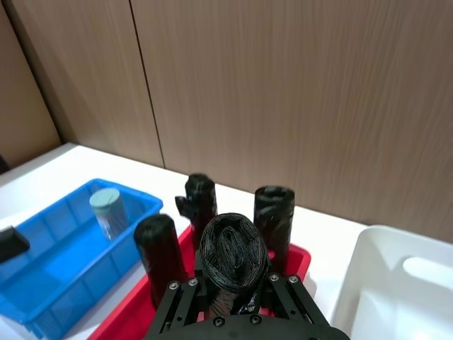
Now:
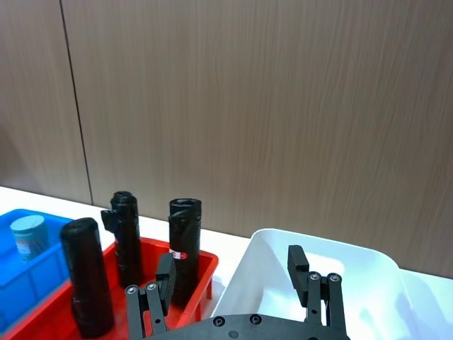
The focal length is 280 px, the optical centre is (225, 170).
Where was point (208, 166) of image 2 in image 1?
[293, 133]
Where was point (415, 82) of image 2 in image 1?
out of view
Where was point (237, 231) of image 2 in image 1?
[324, 208]
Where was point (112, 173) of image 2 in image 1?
[182, 138]
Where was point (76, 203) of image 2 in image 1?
[148, 166]
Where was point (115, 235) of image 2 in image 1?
[191, 222]
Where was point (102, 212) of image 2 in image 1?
[176, 198]
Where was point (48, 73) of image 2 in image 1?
[110, 26]
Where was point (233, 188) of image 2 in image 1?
[323, 161]
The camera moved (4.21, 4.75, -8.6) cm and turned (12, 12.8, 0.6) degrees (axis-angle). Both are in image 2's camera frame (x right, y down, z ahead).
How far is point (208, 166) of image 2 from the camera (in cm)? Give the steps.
In image 1: (293, 133)
Lens distortion: small
Corrected for the turn = (293, 133) rotated by (-12, -12.8, -0.6) degrees = (229, 192)
Shift in y = 192 − 166 = 26 px
Pixels from centre = 192 − 170 = 22 px
Depth = (focal length × move down − pixels from centre × move ahead) ÷ shift = (280 × 4.75 − 22 × (-8.6)) ÷ 26 = (1330 − (-189.2)) ÷ 26 = 1519.2 ÷ 26 = 58.4 cm
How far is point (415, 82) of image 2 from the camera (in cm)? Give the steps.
In image 1: out of view, so can't triangulate
Depth by eye ≈ 41.9 cm
